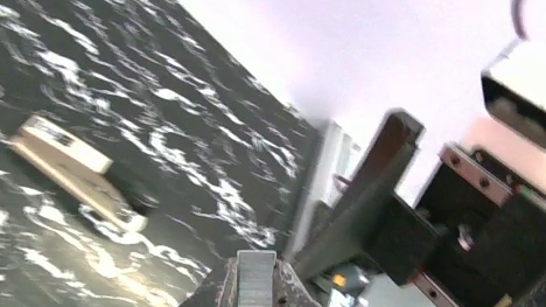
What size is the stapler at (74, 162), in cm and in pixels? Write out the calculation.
Real size: about 15.9 cm
Edge pixels: (26, 122), (146, 223)
Size in pixels = sqrt((146 - 26)^2 + (223 - 122)^2) = 157 px
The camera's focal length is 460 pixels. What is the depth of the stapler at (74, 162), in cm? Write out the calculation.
Depth = focal length * real size / size in pixels = 460 * 15.9 / 157 = 46.6 cm
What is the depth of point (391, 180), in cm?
26.1
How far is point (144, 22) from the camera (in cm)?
63.8
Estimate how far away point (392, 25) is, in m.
0.710
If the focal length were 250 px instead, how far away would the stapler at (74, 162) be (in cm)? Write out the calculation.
Depth = focal length * real size / size in pixels = 250 * 15.9 / 157 = 25.3 cm
